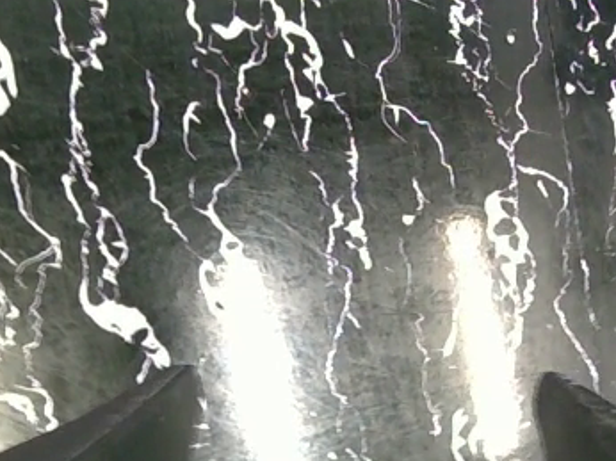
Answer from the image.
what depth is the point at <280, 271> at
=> 0.357 m
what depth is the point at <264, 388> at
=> 0.350 m
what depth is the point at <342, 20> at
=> 0.376 m
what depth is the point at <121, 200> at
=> 0.337 m
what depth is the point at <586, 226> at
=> 0.415 m
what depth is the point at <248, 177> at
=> 0.355 m
